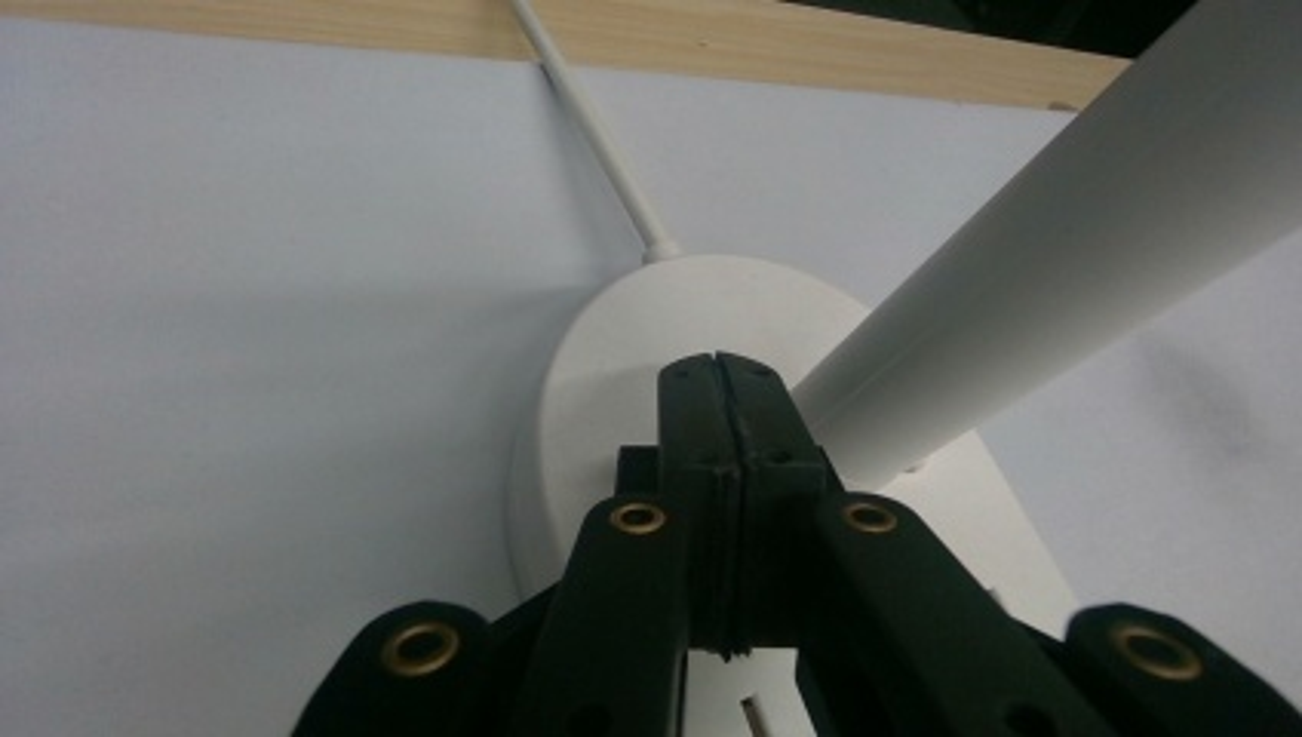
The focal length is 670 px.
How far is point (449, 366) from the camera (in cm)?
14.4
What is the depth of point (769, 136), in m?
0.232
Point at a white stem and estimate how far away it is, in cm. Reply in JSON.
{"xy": [1149, 201], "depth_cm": 6.3}
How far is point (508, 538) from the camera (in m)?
0.129
